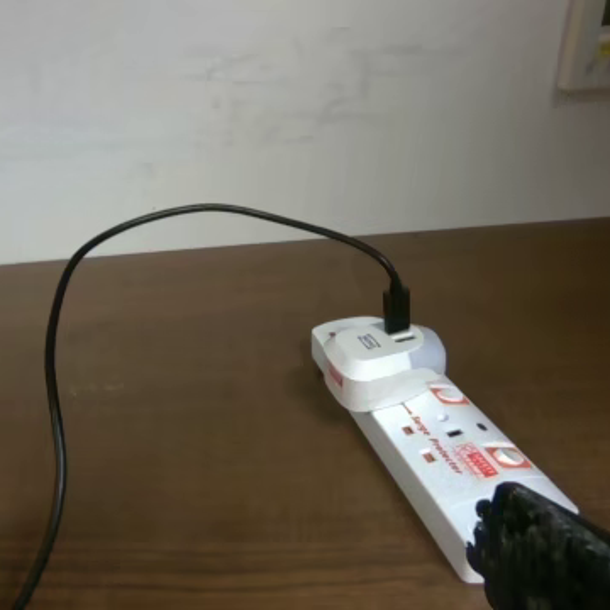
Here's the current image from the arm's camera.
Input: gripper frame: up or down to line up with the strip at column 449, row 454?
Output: It's down in the gripper's frame.
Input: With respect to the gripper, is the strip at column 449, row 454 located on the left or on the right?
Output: Going by the photo, right.
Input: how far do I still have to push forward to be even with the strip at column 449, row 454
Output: 15.8 cm or so.
